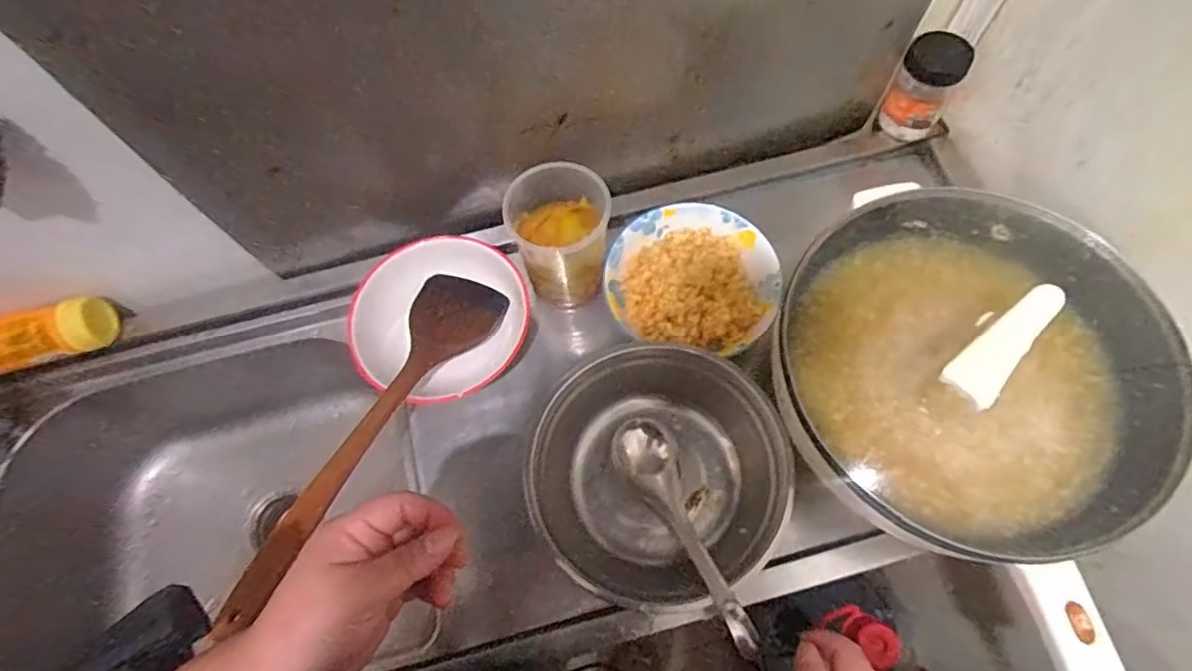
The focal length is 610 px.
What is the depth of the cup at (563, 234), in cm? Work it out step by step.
Opposite edges: (559, 160), (560, 307)
Real size ≈ 15.0 cm
Apparent size = √((560 - 559)² + (307 - 160)²) = 147 px
Distance = focal length × real size / apparent size = 610 × 15.0 / 147 = 62.2 cm
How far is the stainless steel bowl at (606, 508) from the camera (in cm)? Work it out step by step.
Opposite edges: (523, 481), (795, 481)
Real size ≈ 25.2 cm
Apparent size = 795 - 523 = 272 px
Distance = focal length × real size / apparent size = 610 × 25.2 / 272 = 56.5 cm
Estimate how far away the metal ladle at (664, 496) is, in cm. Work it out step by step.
Opposite edges: (615, 435), (760, 654)
Real size ≈ 22.9 cm
Apparent size = √((760 - 615)² + (654 - 435)²) = 263 px
Distance = focal length × real size / apparent size = 610 × 22.9 / 263 = 53.1 cm
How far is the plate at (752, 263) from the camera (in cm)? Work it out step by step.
Opposite edges: (602, 279), (781, 279)
Real size ≈ 18.4 cm
Apparent size = 781 - 602 = 179 px
Distance = focal length × real size / apparent size = 610 × 18.4 / 179 = 62.7 cm
